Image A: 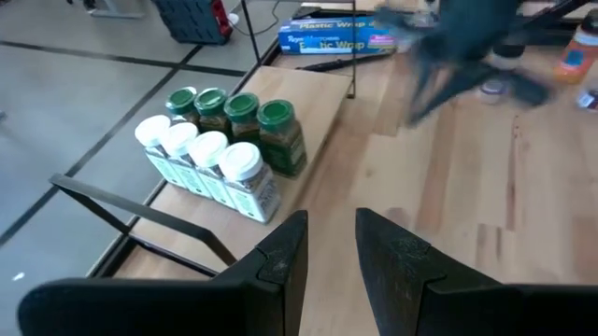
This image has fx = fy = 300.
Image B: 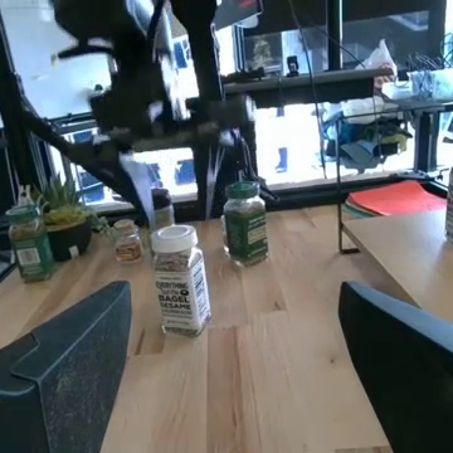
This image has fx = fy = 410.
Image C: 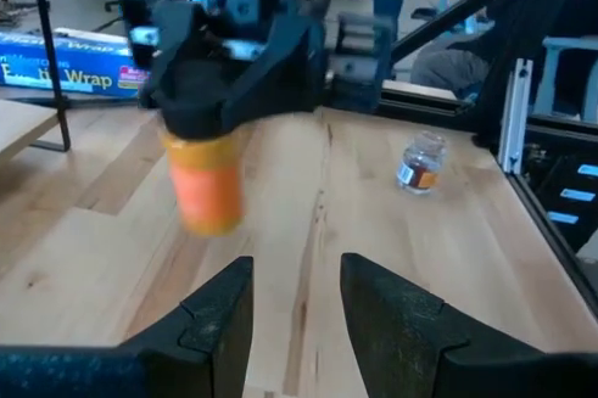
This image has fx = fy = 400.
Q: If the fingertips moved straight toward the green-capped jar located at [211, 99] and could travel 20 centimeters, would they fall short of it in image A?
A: yes
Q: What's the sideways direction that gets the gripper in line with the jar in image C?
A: right
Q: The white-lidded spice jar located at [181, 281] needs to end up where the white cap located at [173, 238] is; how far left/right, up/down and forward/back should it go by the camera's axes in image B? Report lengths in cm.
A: 0.8 centimeters to the left, 4.2 centimeters up, 0.9 centimeters back
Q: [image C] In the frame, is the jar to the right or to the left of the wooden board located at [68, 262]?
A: right
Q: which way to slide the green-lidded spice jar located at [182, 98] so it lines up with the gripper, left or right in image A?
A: right
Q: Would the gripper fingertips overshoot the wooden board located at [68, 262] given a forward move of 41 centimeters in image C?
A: yes
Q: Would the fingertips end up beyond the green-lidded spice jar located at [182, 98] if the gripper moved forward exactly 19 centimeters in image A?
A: no
